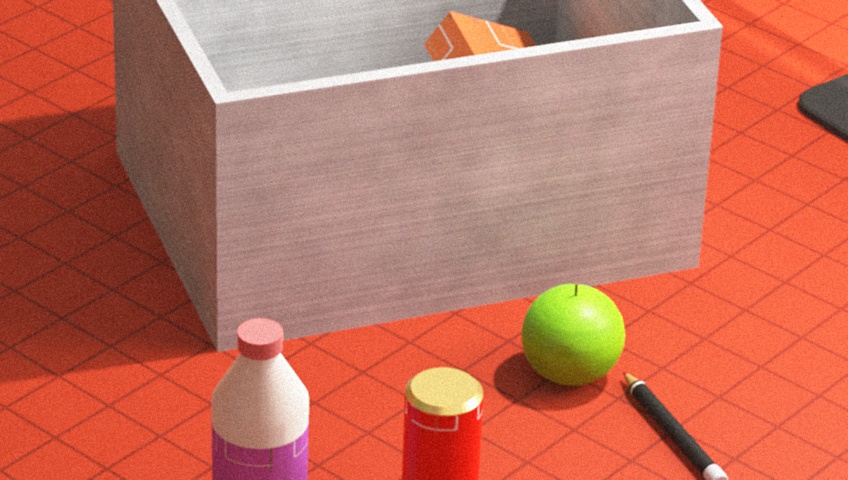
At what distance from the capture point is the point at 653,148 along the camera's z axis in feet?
7.633

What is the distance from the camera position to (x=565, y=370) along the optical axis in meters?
2.232

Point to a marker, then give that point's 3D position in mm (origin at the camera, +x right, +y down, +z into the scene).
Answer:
(674, 429), at (184, 139, 2205)

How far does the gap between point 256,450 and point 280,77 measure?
0.581 metres

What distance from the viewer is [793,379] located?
7.490 feet

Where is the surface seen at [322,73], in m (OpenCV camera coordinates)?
(-0.086, -0.140, 2.535)

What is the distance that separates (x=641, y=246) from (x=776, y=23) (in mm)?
449

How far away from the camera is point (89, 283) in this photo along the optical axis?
2.360 metres

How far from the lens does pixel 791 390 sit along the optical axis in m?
2.271

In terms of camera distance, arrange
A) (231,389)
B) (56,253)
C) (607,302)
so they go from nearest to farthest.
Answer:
(231,389) < (607,302) < (56,253)

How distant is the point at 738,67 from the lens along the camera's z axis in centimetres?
267.7

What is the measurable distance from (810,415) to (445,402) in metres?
0.356

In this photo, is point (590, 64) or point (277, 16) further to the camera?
point (277, 16)

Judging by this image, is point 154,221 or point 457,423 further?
point 154,221

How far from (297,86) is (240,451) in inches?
12.20

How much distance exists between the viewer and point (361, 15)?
2518mm

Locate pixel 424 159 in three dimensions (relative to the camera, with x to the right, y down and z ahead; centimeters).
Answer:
(0.0, -6.0, 225.8)

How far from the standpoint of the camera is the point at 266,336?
1994mm
